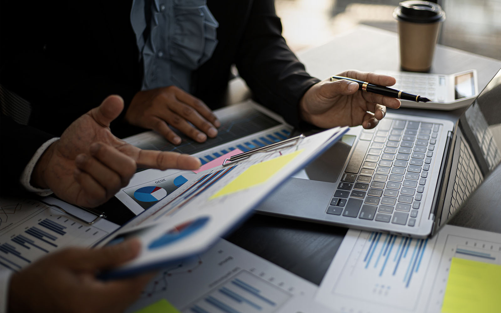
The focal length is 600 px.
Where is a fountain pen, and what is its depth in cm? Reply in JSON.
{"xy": [384, 90], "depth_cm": 83.4}
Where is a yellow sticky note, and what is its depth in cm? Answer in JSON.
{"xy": [256, 174], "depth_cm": 63.3}
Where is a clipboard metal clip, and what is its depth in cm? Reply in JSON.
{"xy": [263, 150], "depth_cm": 73.4}
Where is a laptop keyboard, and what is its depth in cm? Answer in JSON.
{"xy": [387, 173], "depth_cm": 78.4}
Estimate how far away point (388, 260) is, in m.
0.665
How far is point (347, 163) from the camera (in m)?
0.815
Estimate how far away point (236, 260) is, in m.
0.682
